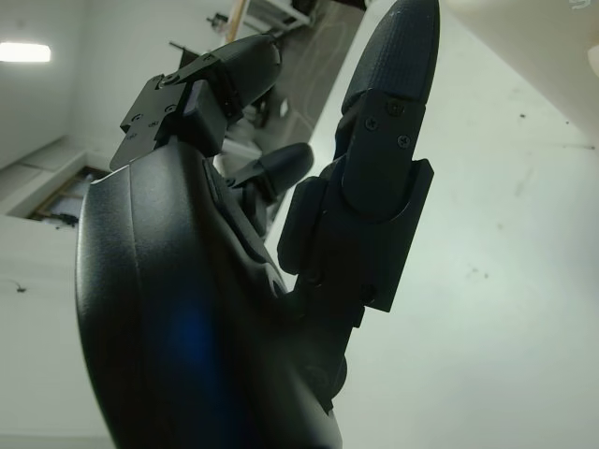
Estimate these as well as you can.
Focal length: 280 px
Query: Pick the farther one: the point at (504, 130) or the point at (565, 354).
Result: the point at (504, 130)
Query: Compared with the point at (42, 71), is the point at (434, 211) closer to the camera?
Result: yes
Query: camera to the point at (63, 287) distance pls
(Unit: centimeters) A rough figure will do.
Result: 172 centimeters
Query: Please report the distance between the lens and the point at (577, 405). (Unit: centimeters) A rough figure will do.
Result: 15 centimeters
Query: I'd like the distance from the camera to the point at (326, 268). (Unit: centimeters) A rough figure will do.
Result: 7 centimeters
